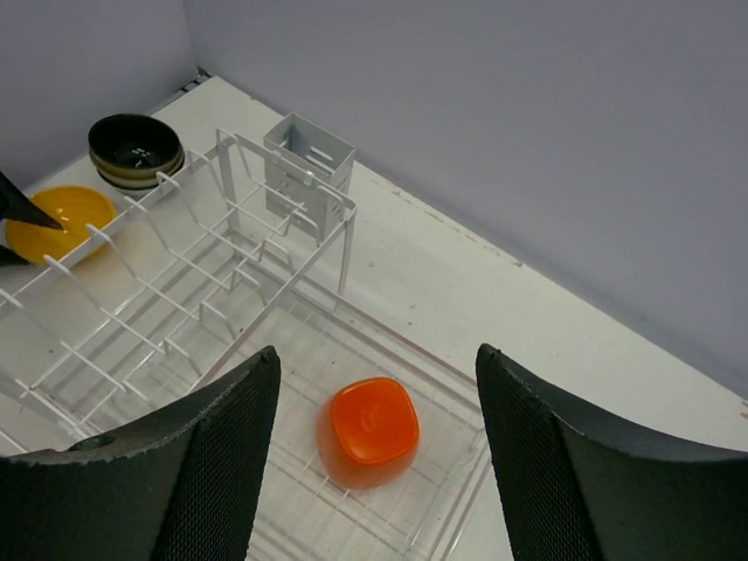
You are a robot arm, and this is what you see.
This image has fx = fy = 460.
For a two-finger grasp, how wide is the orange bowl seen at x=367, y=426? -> About 0.109 metres.
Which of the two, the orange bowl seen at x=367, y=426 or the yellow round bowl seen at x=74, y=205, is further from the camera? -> It would be the yellow round bowl.
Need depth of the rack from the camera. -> Looks like 0.643 metres.
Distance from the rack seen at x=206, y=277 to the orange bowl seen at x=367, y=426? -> Looks like 0.334 metres.
